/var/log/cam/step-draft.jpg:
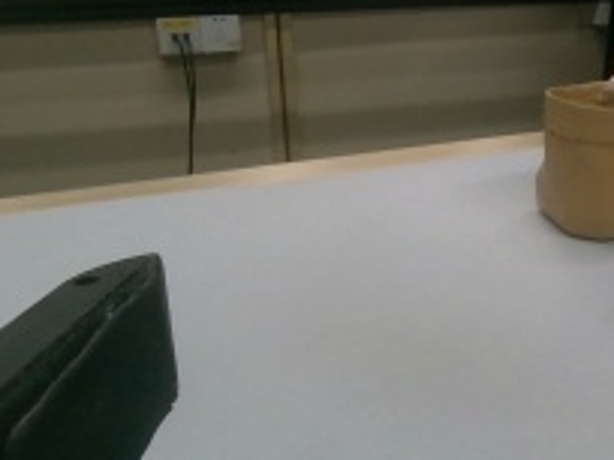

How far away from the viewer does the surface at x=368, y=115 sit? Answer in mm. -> Looks like 1625 mm.
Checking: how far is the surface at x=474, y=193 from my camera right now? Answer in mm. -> That's 427 mm.
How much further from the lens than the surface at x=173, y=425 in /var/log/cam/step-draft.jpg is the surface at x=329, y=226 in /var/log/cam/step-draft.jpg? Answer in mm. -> 148 mm behind.
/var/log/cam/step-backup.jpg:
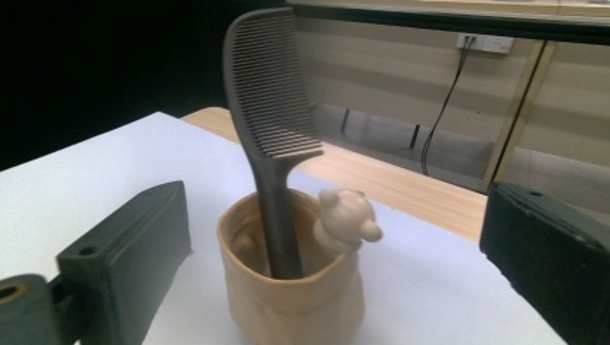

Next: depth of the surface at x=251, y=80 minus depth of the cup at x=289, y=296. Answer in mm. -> I'd say 51 mm.
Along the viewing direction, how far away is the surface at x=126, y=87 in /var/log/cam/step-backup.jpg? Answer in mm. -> About 1179 mm.
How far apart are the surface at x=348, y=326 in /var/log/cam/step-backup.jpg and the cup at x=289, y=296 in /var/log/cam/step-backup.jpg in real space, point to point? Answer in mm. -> Roughly 52 mm.
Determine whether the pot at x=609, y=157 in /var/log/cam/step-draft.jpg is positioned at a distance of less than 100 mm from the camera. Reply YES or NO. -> NO
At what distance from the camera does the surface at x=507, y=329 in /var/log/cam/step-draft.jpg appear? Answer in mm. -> About 282 mm from the camera.
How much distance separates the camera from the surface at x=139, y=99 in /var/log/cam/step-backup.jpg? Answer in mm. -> The depth is 1233 mm.
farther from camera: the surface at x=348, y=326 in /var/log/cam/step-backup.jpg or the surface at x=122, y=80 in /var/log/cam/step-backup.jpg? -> The surface at x=122, y=80 in /var/log/cam/step-backup.jpg, by depth.
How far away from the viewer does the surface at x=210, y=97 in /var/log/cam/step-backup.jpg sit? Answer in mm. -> 1487 mm from the camera.
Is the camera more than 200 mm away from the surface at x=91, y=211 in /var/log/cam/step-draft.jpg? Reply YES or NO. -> YES
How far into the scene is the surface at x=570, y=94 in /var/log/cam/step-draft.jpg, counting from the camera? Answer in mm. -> Close to 371 mm.
